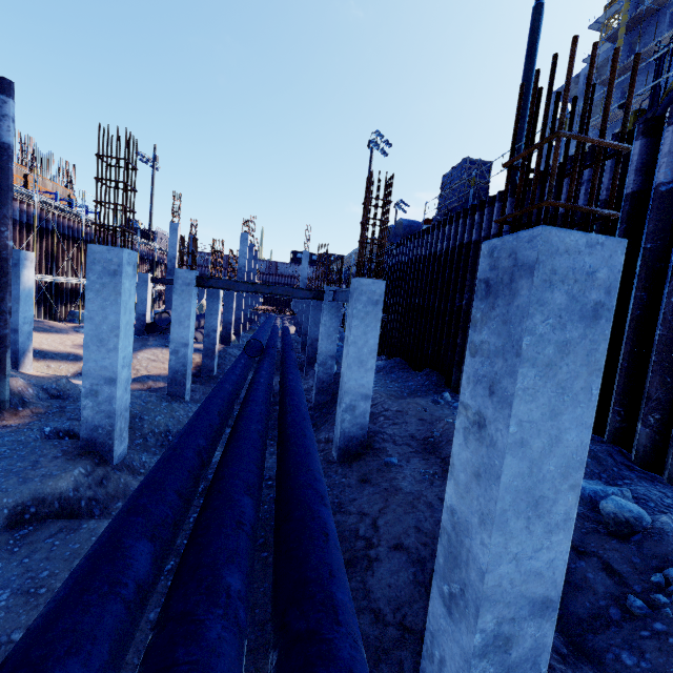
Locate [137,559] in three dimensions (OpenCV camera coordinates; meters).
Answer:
(-1.66, 1.86, 2.80)

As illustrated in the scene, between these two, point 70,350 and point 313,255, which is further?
point 313,255

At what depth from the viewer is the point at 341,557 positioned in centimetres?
318

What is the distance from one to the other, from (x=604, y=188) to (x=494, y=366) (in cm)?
662

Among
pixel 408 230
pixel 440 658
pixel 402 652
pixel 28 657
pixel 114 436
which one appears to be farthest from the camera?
pixel 408 230

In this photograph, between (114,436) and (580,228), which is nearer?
(114,436)

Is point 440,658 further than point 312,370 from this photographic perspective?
No

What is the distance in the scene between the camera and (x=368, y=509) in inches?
211

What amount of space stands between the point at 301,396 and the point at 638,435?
6279 mm

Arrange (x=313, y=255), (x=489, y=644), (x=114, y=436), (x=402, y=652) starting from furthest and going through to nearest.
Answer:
(x=313, y=255)
(x=114, y=436)
(x=402, y=652)
(x=489, y=644)

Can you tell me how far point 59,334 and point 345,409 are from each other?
16.6 meters

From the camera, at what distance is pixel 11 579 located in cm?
397

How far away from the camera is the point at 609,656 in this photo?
2.80 m

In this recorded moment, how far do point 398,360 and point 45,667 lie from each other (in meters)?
14.8

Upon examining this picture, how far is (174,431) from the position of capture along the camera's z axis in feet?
31.9

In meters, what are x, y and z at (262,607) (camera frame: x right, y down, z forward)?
(-0.92, 3.36, 4.17)

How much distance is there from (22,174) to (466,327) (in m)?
31.5

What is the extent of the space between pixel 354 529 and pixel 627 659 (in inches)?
122

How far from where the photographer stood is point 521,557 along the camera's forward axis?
7.32 ft

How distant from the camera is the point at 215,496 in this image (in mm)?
3732

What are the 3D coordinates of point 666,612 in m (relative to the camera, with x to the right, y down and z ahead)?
(2.82, 2.36, 2.88)

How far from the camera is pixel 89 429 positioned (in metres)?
6.41

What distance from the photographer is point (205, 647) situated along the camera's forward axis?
6.97ft
